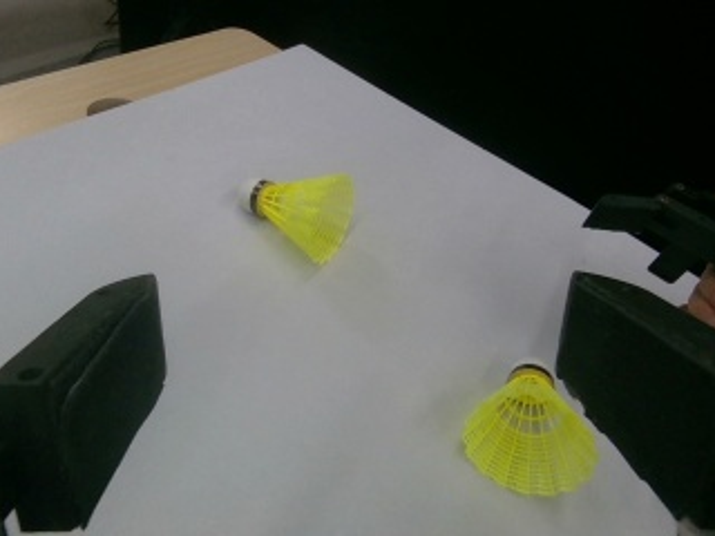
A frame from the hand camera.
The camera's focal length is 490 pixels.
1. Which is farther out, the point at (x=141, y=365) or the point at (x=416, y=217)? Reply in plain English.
It's the point at (x=416, y=217).
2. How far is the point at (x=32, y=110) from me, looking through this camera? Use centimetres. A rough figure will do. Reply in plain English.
About 40 centimetres.
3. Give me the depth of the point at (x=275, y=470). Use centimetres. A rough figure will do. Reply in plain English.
Around 25 centimetres.
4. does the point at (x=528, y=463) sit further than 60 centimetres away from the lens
No
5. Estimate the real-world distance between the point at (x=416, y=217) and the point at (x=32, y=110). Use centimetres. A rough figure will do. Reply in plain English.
I'd say 35 centimetres.
